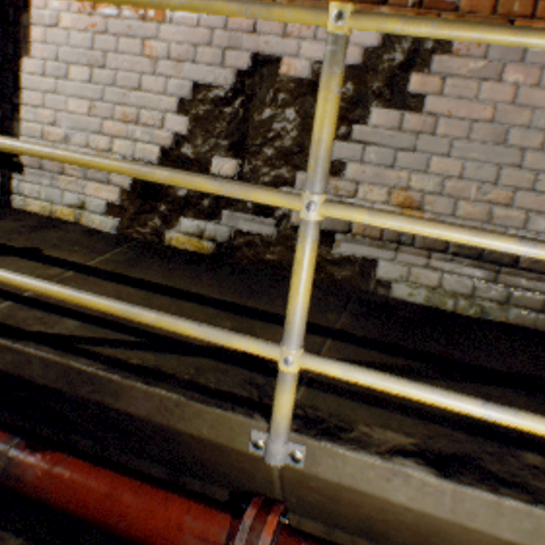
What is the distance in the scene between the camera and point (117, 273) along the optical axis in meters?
2.98

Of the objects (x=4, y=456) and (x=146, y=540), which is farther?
(x=4, y=456)

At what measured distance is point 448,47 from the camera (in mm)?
2754

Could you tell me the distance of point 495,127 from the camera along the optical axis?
2815 mm

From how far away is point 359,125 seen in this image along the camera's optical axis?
2.96 m

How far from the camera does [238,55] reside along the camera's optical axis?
3033mm

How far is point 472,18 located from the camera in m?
2.68

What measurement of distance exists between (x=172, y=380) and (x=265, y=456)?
407 millimetres

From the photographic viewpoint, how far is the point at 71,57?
10.9ft

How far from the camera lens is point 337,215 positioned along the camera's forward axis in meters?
1.70

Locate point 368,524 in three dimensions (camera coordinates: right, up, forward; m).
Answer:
(0.30, -0.80, 2.15)

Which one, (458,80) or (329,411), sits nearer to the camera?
(329,411)

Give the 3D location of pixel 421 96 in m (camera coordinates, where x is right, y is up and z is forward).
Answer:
(0.69, 0.83, 2.86)

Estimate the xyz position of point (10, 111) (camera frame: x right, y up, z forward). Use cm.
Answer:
(-157, 97, 356)

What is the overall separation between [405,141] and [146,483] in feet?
6.11

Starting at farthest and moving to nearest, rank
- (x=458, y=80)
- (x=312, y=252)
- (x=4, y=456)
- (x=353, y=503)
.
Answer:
(x=458, y=80) > (x=4, y=456) > (x=353, y=503) > (x=312, y=252)

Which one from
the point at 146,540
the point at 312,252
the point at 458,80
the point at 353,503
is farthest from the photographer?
the point at 458,80

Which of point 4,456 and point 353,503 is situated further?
point 4,456

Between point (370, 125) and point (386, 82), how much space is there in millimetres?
213

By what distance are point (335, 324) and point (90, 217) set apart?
166 cm

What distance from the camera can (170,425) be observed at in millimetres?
2104

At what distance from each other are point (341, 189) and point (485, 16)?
102cm

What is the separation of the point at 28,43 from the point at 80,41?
1.17ft
